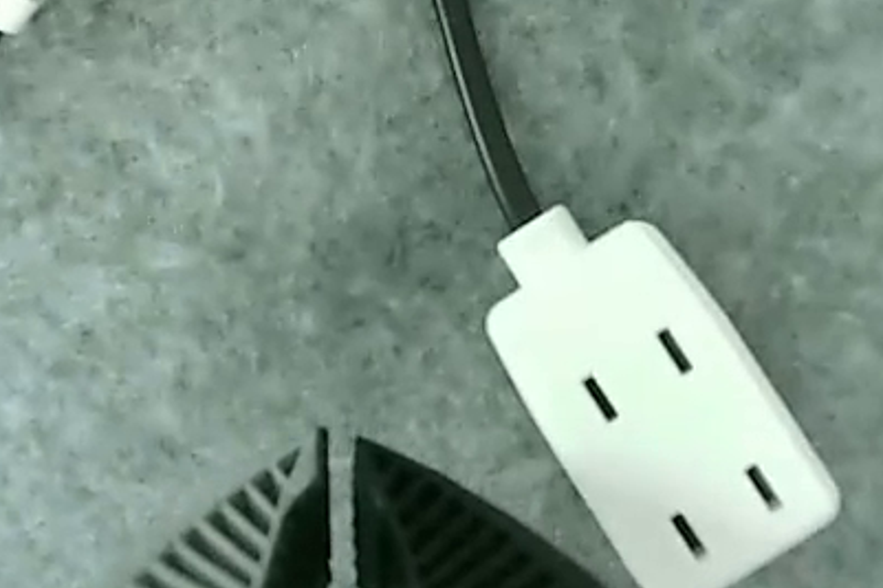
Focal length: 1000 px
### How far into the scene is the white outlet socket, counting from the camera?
Looks like 0.122 m.

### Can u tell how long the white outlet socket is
Around 0.051 m long.

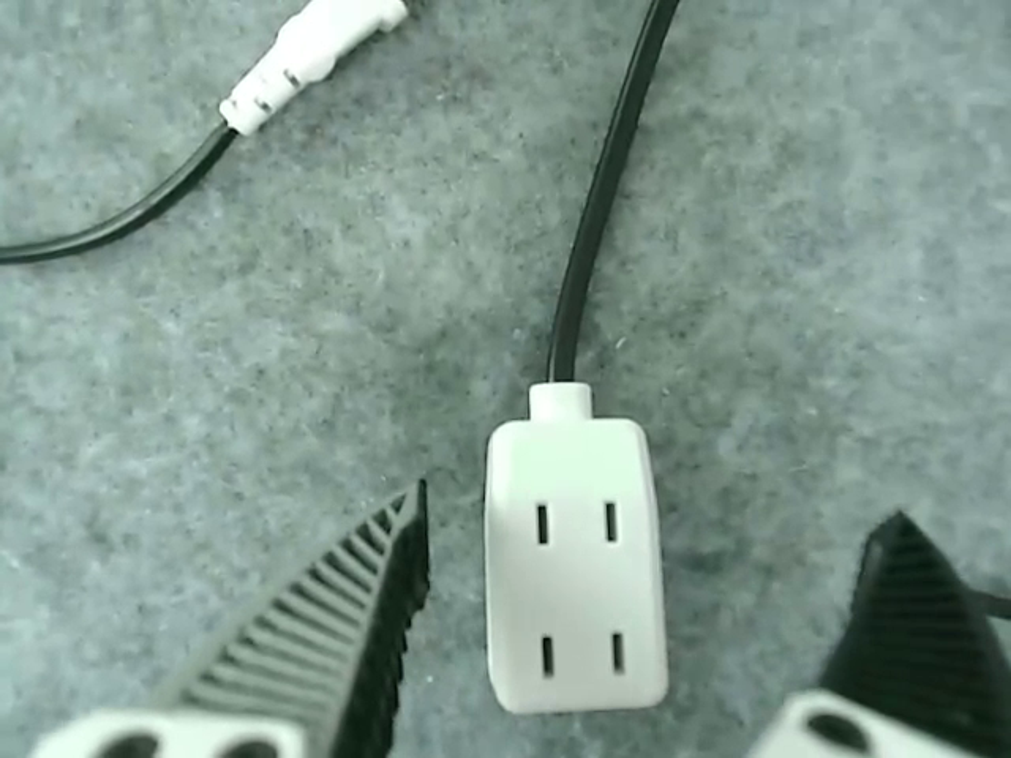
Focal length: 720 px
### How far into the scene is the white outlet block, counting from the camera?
Looks like 0.110 m.

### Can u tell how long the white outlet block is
Around 0.050 m long.

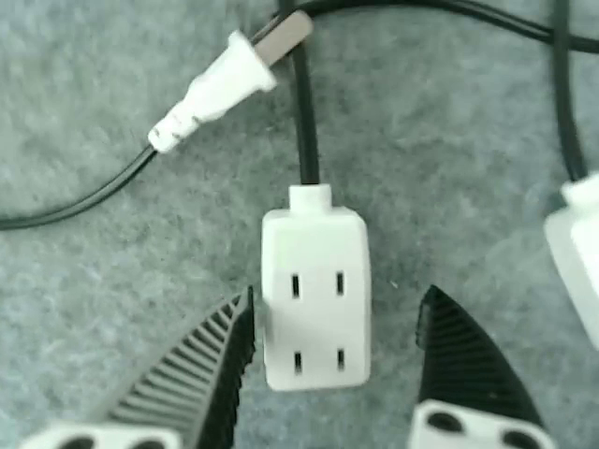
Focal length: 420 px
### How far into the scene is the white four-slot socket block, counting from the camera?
Looks like 0.120 m.

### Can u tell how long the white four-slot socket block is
Around 0.060 m long.

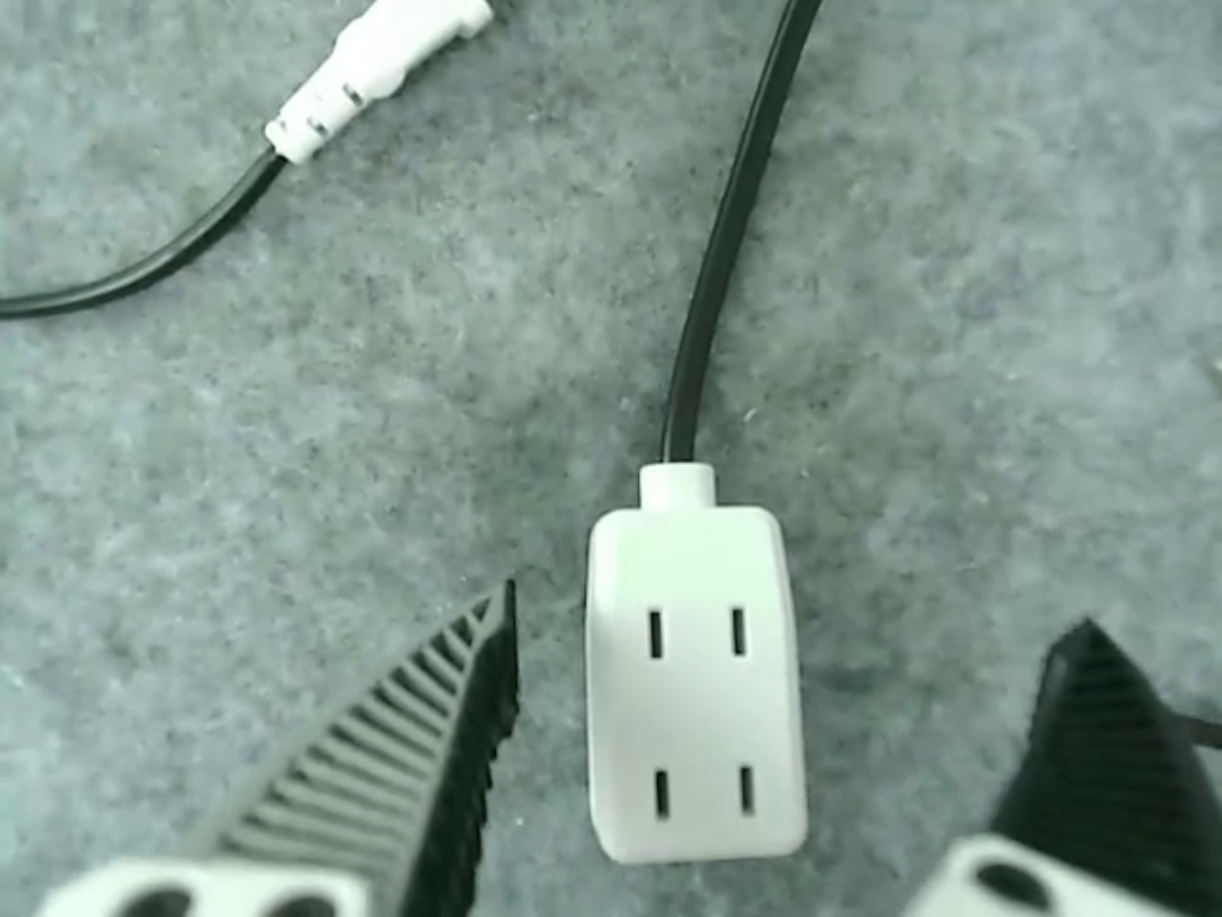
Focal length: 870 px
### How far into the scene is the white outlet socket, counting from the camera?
Looks like 0.109 m.

